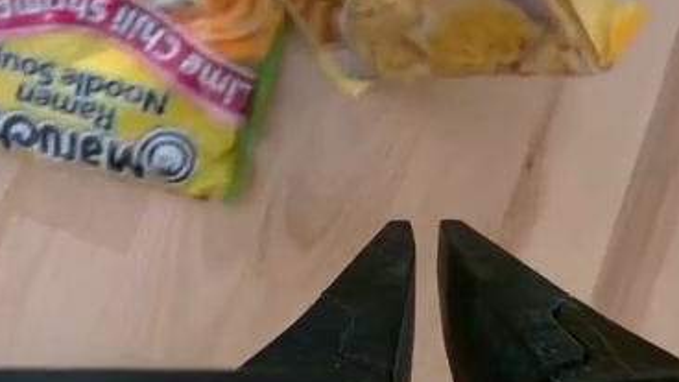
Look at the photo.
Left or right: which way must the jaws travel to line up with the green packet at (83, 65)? left
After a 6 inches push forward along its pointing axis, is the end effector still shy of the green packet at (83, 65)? No.
